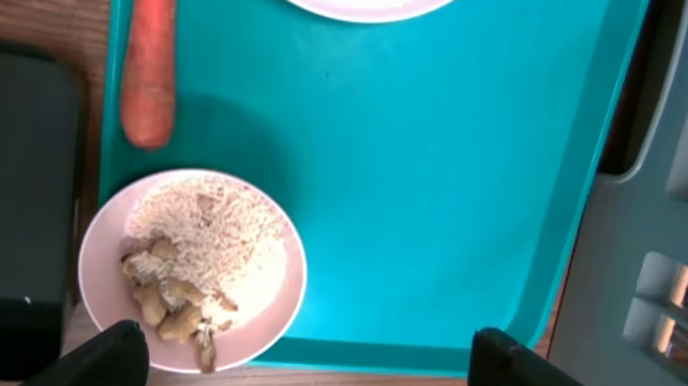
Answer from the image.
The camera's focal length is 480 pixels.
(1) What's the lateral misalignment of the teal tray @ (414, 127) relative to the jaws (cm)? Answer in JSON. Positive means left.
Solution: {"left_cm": -6.6}
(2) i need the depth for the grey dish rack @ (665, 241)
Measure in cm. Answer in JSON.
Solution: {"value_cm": 27.1}
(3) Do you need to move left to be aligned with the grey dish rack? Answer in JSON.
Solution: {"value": false}
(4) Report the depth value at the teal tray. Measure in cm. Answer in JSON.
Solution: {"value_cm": 29.7}
